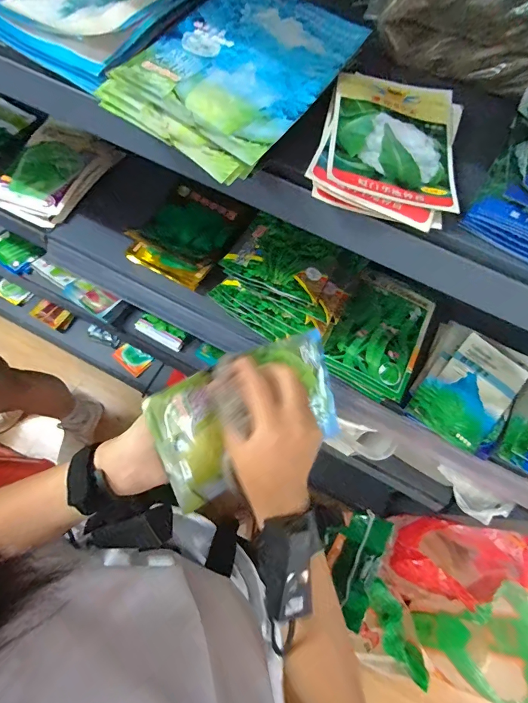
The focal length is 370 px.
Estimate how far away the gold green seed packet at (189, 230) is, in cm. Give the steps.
Edge pixels: (215, 192), (152, 271)
Real span ≈ 16.3 cm
Span in the image = √((215 - 152)² + (271 - 192)²) = 101 px
Distance = focal length · real span / span in the image = 370 · 16.3 / 101 = 59.7 cm
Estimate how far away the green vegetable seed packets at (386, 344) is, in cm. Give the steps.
Edge pixels: (409, 288), (351, 387)
Real span ≈ 16.4 cm
Span in the image = √((409 - 351)² + (387 - 288)²) = 115 px
Distance = focal length · real span / span in the image = 370 · 16.4 / 115 = 52.8 cm
